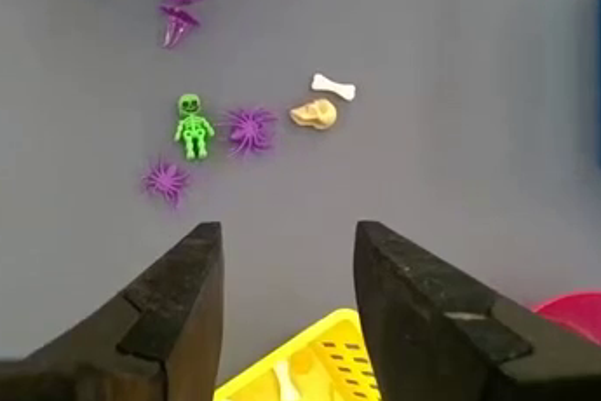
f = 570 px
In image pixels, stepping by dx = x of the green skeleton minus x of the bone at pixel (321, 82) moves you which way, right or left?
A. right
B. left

B

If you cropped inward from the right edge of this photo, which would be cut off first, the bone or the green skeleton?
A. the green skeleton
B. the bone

B

